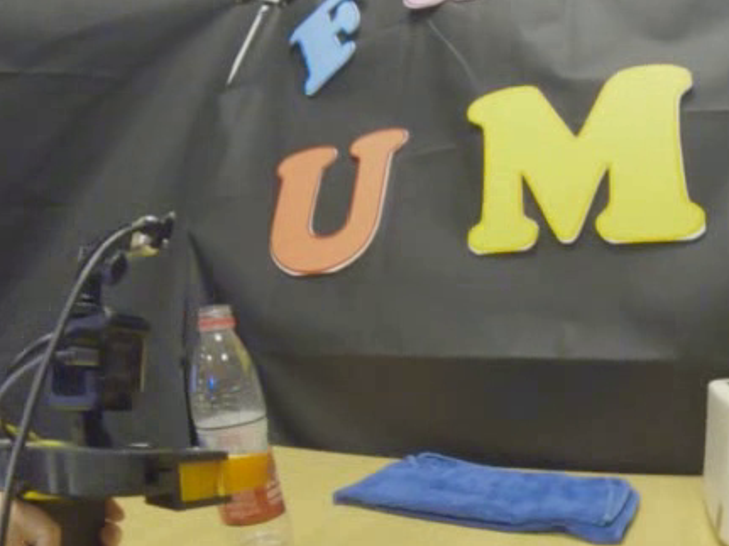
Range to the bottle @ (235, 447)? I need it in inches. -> roughly 15.5 in
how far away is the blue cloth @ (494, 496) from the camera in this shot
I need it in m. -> roughly 0.561 m
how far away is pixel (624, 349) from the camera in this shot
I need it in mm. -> roughly 636 mm
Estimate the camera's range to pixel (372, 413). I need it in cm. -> roughly 90.0 cm
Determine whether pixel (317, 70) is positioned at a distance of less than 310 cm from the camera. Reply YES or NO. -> YES
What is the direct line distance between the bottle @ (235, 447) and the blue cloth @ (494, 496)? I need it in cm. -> roughly 33.5 cm
